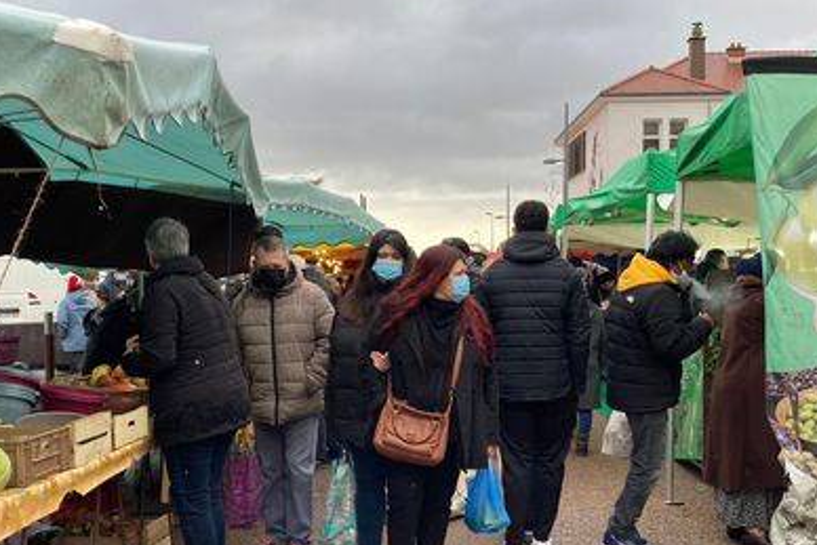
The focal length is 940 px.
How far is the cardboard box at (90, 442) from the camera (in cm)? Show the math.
Edge pixels: (86, 415), (86, 465)
Actual size ≈ 20.0 cm
Size in the image = 465 - 415 = 50 px
Depth = focal length * actual size / size in the image = 940 * 20.0 / 50 = 376.0 cm
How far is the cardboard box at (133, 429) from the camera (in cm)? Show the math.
Edge pixels: (146, 406), (113, 448)
Actual size ≈ 24.2 cm
Size in the image = sqrt((146 - 113)^2 + (448 - 406)^2) = 53 px
Depth = focal length * actual size / size in the image = 940 * 24.2 / 53 = 429.2 cm
